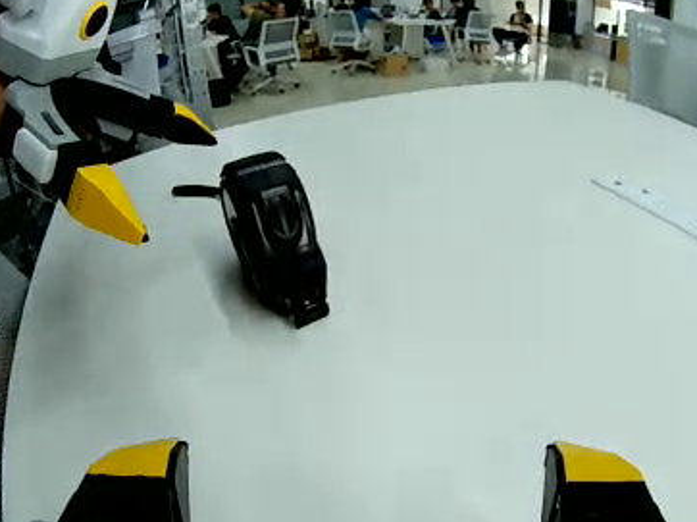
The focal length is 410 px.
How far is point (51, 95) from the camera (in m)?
0.186
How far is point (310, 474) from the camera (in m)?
0.162
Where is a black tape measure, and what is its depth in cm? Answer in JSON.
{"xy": [260, 193], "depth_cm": 23.0}
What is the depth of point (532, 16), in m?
4.781
